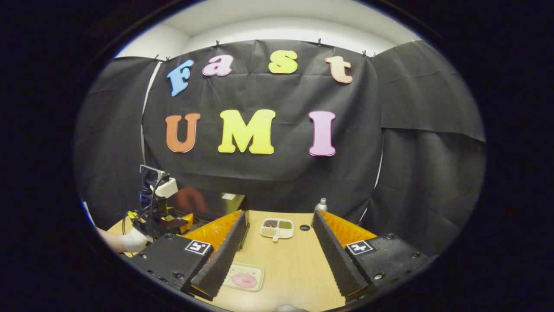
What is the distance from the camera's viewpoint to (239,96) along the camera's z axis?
0.74 meters

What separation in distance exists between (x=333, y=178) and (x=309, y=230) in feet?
1.26

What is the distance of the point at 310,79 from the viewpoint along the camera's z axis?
0.72 meters

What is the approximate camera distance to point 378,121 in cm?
71.4

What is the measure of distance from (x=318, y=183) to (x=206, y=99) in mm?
938

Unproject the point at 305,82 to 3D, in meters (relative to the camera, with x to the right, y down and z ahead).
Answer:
(0.171, -0.540, 0.728)

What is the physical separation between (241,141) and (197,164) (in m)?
0.35

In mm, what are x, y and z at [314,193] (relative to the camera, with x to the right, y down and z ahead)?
(225, 237, 806)

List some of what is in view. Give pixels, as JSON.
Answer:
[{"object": "food tray", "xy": [244, 277]}]

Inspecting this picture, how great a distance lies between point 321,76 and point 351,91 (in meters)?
0.23

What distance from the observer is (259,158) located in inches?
30.94

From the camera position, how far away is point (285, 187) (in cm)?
80.5

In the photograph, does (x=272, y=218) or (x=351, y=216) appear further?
(x=351, y=216)

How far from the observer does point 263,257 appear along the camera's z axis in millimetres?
406

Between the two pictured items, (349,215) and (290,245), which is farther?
(349,215)

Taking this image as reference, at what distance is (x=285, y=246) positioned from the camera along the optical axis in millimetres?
475

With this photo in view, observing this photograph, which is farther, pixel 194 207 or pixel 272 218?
pixel 272 218

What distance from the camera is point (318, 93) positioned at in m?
0.73
